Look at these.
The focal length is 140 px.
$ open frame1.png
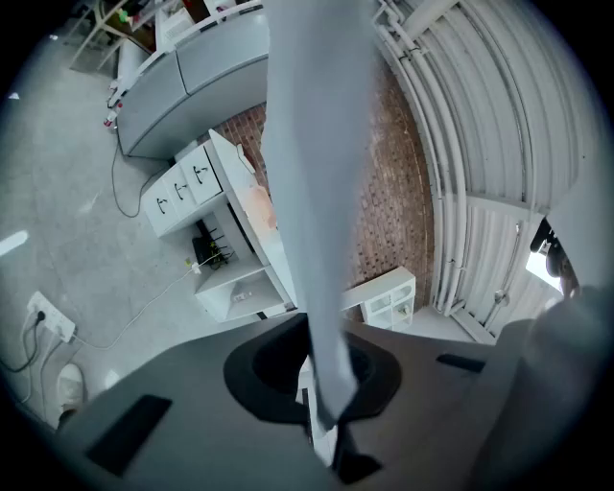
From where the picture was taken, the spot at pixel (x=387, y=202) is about 1.59 metres away.
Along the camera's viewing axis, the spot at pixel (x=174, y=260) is 0.99 metres out.
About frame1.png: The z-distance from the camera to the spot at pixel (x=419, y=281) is 2.15 metres.
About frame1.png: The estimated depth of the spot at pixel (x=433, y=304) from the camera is 2.26 metres.
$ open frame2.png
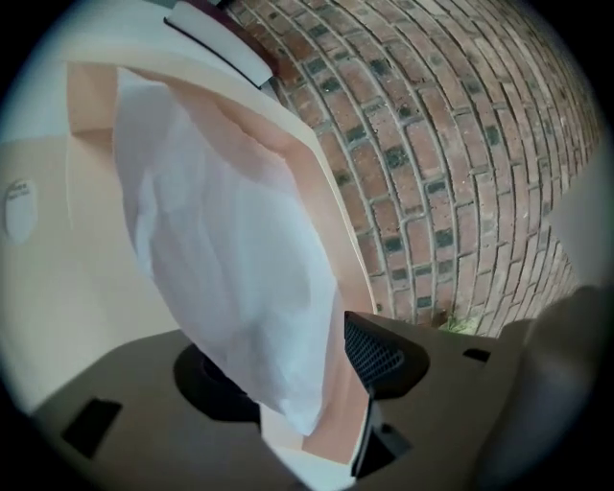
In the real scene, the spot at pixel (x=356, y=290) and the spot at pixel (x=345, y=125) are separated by 0.34 metres, point to point.
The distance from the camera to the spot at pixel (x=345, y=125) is 0.26 metres.
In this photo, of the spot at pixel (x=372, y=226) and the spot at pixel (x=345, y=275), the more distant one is the spot at pixel (x=372, y=226).
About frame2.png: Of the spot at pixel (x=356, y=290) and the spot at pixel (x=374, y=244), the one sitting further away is the spot at pixel (x=374, y=244).
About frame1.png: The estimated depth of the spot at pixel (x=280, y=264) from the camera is 1.13 metres.
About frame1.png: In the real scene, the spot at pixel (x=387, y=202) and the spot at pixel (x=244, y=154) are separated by 1.60 metres, point to point.
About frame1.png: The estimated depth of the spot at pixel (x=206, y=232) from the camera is 1.41 metres.
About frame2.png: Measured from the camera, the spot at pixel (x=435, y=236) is 0.28 metres away.
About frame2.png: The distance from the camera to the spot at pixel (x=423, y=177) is 0.25 metres.
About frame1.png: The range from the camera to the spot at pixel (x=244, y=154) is 1.05 metres.
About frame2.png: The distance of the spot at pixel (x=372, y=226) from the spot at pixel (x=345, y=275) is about 0.17 metres.
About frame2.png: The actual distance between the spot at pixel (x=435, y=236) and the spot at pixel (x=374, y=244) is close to 0.15 metres.
